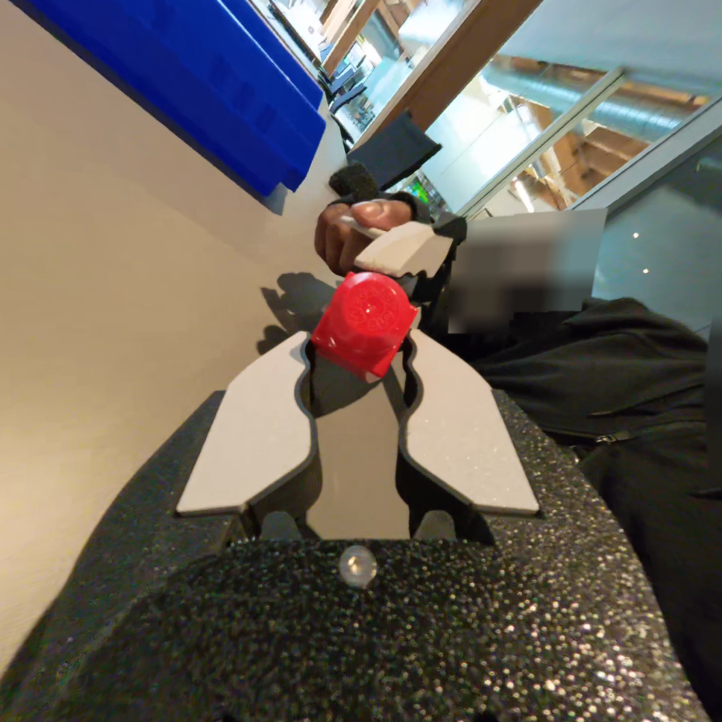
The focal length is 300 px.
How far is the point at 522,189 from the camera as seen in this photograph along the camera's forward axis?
3.933 m

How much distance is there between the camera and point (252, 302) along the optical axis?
0.230 m

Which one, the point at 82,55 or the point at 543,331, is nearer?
the point at 82,55

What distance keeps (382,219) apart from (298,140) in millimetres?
193

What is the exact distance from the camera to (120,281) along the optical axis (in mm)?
161

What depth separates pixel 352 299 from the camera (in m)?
0.096

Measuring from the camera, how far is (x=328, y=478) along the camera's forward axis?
0.622ft

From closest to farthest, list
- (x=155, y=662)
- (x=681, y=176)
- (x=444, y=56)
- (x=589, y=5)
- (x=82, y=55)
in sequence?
1. (x=155, y=662)
2. (x=82, y=55)
3. (x=444, y=56)
4. (x=681, y=176)
5. (x=589, y=5)

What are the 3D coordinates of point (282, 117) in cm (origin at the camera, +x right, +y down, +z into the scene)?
(-7.5, -23.2, 28.9)

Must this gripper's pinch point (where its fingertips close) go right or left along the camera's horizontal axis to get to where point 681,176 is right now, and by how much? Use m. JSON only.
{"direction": "right", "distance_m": 1.872}

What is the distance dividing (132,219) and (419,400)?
0.214 metres

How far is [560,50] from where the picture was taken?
9.184 feet

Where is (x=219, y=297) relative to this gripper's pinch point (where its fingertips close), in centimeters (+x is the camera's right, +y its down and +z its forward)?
(-9.7, -3.4, 6.4)

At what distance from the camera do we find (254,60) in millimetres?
257

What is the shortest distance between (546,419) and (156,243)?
397 millimetres

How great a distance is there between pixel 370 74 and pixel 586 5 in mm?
2838

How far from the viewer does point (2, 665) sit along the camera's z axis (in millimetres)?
78

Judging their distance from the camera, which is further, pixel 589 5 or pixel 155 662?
pixel 589 5

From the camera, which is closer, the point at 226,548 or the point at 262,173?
the point at 226,548

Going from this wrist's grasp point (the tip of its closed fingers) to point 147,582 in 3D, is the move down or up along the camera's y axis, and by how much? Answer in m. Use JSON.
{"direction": "down", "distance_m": 0.047}

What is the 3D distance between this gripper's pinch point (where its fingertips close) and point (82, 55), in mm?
342

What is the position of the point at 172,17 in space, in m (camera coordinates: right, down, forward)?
(-0.148, -0.269, 0.237)

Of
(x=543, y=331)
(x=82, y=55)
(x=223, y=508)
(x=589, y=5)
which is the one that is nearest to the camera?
(x=223, y=508)

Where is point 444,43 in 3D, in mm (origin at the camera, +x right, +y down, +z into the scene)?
(350, -1326, 1266)

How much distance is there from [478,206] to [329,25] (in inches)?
177.81

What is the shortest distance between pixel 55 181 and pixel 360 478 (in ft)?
0.817

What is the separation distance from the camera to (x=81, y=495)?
10.5 centimetres
